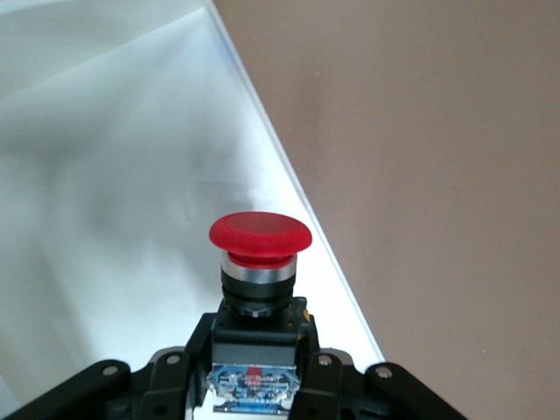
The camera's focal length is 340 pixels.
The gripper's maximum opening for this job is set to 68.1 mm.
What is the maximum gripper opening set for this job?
68.1 mm
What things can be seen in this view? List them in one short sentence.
A red mushroom-shaped button, black gripper parts with a blue circuit board, a white surface with a raised edge, and a plain tan surface.
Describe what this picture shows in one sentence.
A red push button with a silver collar and black base sits at the black gripper, in front of a shiny white surface and a plain brownish one.
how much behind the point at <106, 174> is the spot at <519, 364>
The camera's distance to the spot at <519, 364> is greater than its distance to the point at <106, 174> by 7.5 cm.
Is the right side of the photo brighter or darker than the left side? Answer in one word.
Darker
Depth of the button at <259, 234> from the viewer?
Looking through the camera, the button at <259, 234> is about 12.7 cm away.
